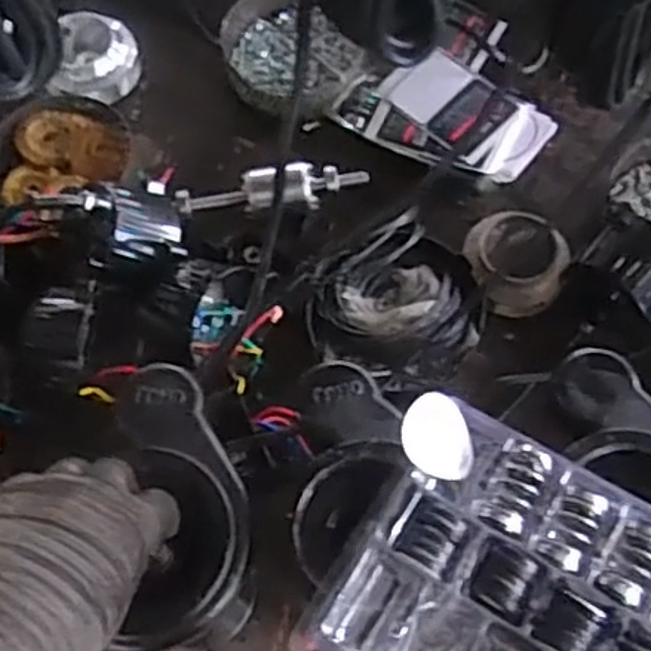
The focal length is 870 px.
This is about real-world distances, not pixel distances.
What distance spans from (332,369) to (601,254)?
10.34 inches

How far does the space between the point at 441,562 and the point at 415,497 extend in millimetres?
32

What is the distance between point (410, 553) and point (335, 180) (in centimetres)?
46.2

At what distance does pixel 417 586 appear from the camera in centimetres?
38.9

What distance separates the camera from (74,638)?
16.28 inches

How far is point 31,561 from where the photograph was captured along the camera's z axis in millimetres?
420

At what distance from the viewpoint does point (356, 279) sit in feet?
2.402

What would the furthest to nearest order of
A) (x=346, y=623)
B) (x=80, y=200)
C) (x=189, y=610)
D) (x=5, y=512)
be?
(x=80, y=200)
(x=189, y=610)
(x=5, y=512)
(x=346, y=623)

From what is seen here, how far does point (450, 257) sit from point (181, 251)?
0.733ft

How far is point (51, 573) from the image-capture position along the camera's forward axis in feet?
1.366

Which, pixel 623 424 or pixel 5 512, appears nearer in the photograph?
pixel 5 512

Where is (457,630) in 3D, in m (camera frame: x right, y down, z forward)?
(0.059, 0.136, 0.380)

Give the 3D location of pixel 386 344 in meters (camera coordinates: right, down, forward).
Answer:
(0.049, 0.016, 0.700)

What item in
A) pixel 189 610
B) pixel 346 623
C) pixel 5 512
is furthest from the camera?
pixel 189 610

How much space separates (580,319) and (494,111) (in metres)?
0.208

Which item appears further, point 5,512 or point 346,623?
point 5,512

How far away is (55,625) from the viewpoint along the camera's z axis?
0.408m

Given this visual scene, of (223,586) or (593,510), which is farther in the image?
(223,586)

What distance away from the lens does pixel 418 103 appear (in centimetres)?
81.9

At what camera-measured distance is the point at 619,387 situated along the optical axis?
535 millimetres

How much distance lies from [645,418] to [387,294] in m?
0.264

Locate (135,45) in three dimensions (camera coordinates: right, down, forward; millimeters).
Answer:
(-187, -277, 896)

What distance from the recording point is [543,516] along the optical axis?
0.401 m
